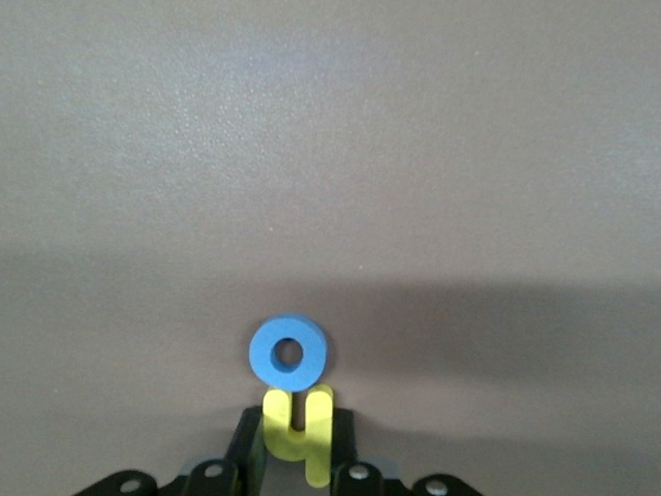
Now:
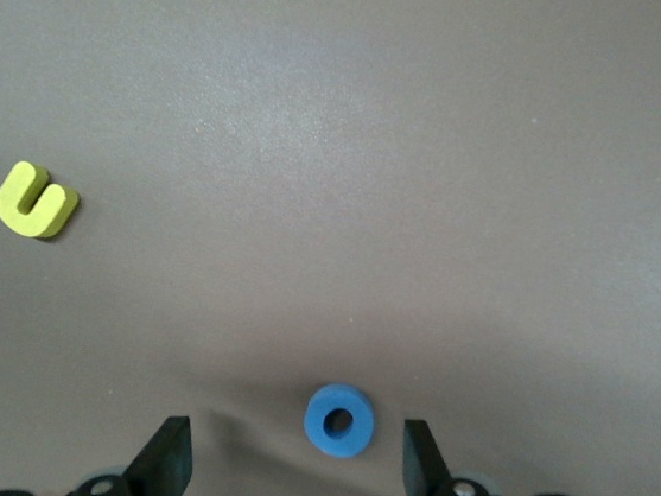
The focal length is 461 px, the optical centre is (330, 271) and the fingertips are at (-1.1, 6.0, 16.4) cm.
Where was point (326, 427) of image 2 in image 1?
[274, 359]
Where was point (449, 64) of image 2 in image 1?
out of view
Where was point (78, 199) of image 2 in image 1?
out of view
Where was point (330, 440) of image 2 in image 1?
[282, 371]
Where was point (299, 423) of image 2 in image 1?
[244, 357]
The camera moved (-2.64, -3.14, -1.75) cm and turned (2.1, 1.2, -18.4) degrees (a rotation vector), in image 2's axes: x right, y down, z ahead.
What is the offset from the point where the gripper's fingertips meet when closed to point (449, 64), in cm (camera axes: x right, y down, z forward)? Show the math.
Same point in image 1: out of view, so can't triangulate
Depth ≈ 16.6 cm
Right of the camera = (x - centre x) · depth / focal length = (449 - 330) · 16.6 / 461 = 4.3 cm
Down from the camera = (y - centre y) · depth / focal length = (64 - 271) · 16.6 / 461 = -7.5 cm
From the fingertips = (right, down, depth) - fingertips = (4.3, -7.5, 16.6) - (-1.1, 6.0, 16.4) = (5.4, -13.5, 0.2) cm
Would the fingertips close on that exact spot? no
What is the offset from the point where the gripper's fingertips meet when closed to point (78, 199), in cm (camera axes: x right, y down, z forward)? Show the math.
Same point in image 1: out of view, so can't triangulate
Depth ≈ 17.6 cm
Right of the camera = (x - centre x) · depth / focal length = (78 - 330) · 17.6 / 461 = -9.6 cm
Down from the camera = (y - centre y) · depth / focal length = (199 - 271) · 17.6 / 461 = -2.7 cm
From the fingertips = (right, down, depth) - fingertips = (-9.6, -2.7, 17.6) - (-1.1, 6.0, 16.4) = (-8.5, -8.7, 1.2) cm
Would the fingertips close on that exact spot? no
